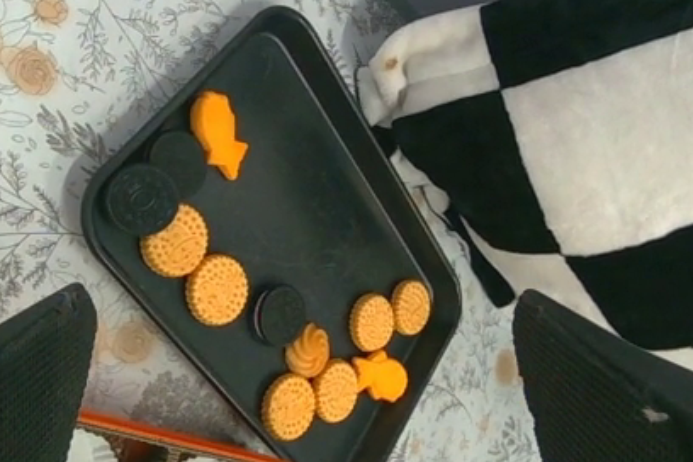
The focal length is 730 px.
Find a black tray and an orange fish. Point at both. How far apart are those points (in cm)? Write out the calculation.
Black tray: pixel (315, 218), depth ≈ 57.8 cm
Orange fish: pixel (214, 124), depth ≈ 49.3 cm
Gap in the image plane ≈ 9.3 cm
Depth gap = 57.8 - 49.3 = 8.5 cm
Distance = sqrt(gap in the image plane^2 + depth gap^2) = sqrt(9.3^2 + 8.5^2) = 12.6 cm
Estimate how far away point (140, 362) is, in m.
0.467
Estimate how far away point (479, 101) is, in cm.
55.7
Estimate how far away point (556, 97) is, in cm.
53.0
